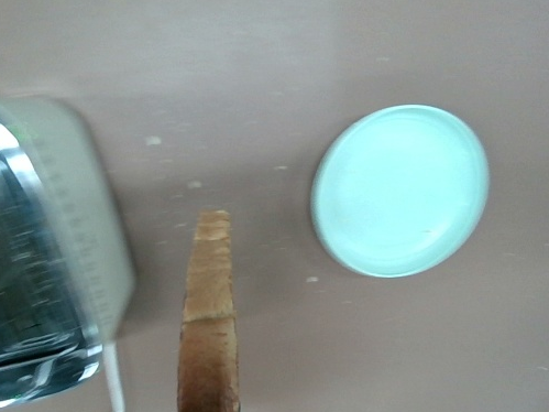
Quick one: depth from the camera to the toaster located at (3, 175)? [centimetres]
About 31.2 centimetres from the camera.
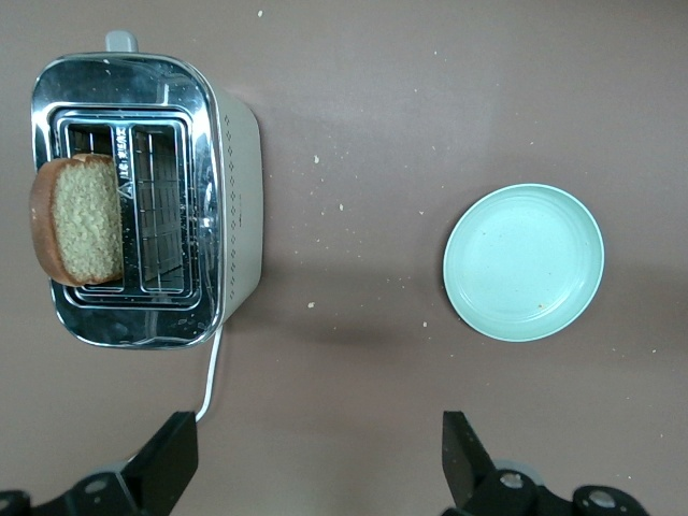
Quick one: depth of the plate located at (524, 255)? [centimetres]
About 52.1 centimetres from the camera.
